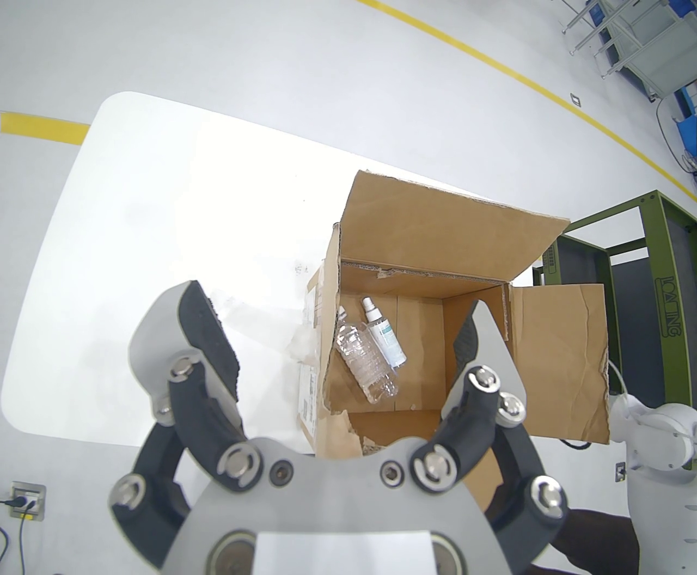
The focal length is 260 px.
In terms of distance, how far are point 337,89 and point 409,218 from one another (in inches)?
55.43

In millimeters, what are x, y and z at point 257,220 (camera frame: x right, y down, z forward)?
(-149, -127, 476)

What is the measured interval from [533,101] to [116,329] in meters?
2.780

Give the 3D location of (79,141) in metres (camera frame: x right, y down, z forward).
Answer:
(-1.020, -0.582, 0.932)

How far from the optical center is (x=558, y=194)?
1.727 m

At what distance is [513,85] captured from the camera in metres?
1.806

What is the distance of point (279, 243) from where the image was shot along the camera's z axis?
48.1 centimetres

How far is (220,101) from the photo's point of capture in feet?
3.679

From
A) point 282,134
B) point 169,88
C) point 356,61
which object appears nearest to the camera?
point 282,134

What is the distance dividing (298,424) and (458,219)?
40.0 centimetres

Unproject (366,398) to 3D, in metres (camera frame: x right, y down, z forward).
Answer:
(0.050, 0.199, 0.471)

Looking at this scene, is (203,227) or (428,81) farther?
(428,81)

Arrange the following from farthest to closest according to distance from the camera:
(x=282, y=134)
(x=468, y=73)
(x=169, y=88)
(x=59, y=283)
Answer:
(x=468, y=73) → (x=169, y=88) → (x=282, y=134) → (x=59, y=283)

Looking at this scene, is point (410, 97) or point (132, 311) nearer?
point (132, 311)

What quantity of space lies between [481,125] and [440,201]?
1824 mm

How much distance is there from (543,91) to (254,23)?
2.193 meters

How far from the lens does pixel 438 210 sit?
0.292 meters

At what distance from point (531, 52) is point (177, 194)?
309.0 cm

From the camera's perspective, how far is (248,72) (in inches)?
46.66

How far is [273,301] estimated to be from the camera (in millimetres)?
461

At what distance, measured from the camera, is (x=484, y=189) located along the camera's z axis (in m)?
1.517

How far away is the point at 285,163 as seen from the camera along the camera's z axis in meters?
0.510
